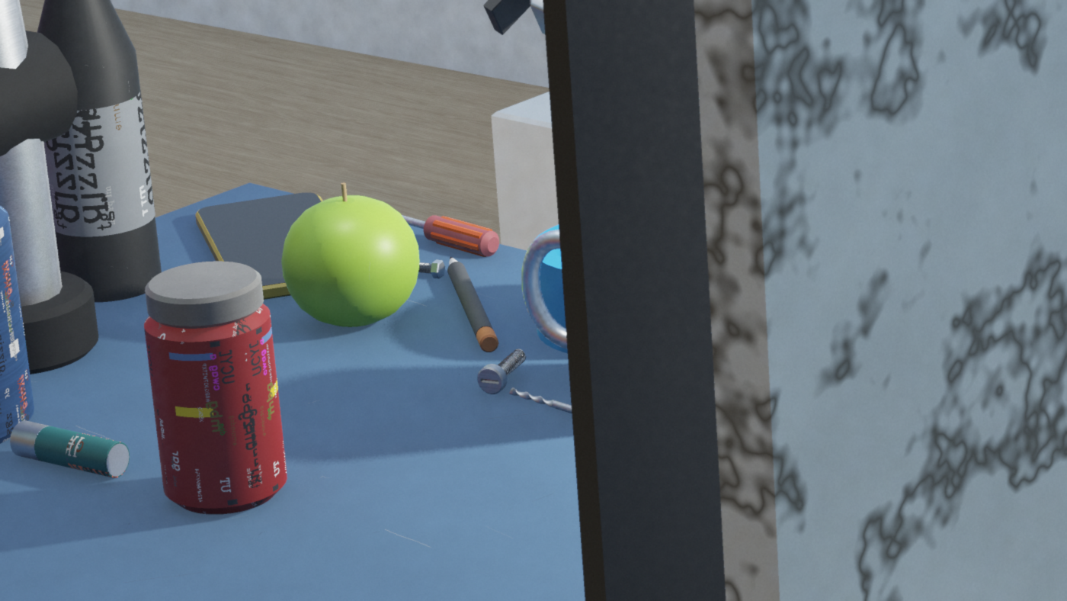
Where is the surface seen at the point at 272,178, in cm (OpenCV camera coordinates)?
(-36.7, -17.2, 452.1)

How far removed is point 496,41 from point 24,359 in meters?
3.260

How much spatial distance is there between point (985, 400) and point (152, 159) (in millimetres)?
3753

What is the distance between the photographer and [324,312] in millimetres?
1757

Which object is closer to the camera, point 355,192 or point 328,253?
point 328,253

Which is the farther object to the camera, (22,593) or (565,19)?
(22,593)

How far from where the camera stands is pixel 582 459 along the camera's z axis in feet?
3.182

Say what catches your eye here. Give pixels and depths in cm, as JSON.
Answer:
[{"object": "jar", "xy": [214, 387], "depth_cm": 152.3}, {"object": "pen", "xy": [472, 306], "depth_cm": 176.9}]

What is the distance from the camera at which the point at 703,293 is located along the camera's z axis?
100.3cm

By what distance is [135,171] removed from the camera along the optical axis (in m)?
1.833

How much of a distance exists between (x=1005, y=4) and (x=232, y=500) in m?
0.698

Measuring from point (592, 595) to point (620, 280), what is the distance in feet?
0.325

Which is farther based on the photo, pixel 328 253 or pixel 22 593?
pixel 328 253

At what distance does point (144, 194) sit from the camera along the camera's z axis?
184.3 cm

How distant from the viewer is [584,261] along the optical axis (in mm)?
946

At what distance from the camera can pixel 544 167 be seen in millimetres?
3237

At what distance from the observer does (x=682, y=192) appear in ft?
3.229

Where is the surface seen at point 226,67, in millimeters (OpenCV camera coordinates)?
(-484, -367, 5071)
